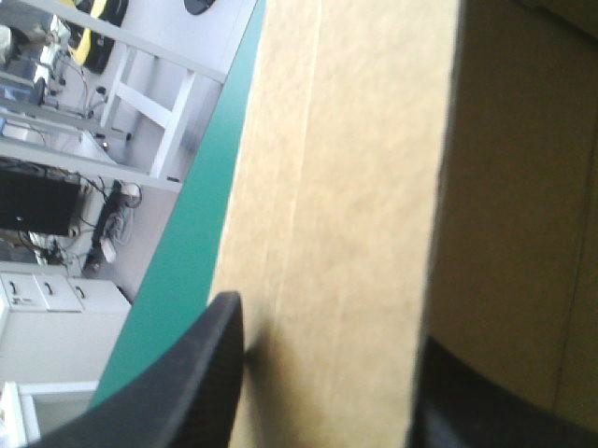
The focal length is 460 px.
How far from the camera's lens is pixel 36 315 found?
1.786 m

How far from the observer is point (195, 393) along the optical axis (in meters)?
0.074

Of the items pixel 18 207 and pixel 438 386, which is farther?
pixel 18 207

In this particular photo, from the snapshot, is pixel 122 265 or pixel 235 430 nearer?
pixel 235 430

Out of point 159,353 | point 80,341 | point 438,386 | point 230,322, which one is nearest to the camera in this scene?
point 438,386

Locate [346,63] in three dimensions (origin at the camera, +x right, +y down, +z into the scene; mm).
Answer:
(10, -28, 94)

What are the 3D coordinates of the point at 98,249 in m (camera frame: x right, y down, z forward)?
(-1.059, 0.263, 2.506)

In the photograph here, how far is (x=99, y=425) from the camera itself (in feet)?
0.212

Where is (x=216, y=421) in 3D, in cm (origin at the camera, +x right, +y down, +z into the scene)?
(-1.5, 4.2, 8.9)

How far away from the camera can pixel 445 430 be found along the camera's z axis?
0.061 meters

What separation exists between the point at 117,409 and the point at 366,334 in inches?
1.54

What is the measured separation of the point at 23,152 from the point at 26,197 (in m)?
1.082

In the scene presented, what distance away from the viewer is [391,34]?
81 mm

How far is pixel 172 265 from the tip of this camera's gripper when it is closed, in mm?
423

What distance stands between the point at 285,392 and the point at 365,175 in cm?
4.6

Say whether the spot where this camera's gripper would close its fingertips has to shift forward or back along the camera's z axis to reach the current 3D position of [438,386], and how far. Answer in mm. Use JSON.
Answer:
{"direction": "back", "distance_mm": 47}

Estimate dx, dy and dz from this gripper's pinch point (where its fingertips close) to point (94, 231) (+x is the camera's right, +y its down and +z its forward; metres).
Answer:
(-1.050, 0.126, 2.315)

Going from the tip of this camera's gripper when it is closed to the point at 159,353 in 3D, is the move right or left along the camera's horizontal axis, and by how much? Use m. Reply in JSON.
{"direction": "left", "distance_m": 0.148}

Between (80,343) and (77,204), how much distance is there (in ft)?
2.684

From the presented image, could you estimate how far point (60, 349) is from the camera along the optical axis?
1869 millimetres

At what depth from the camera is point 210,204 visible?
1.579 ft

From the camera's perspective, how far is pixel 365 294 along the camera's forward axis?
74mm

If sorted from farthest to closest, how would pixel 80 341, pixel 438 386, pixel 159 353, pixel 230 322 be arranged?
1. pixel 80 341
2. pixel 159 353
3. pixel 230 322
4. pixel 438 386

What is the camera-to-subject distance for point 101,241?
249.2cm

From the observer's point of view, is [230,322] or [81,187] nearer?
[230,322]

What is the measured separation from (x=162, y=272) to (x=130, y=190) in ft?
6.638

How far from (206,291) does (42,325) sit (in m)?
1.663
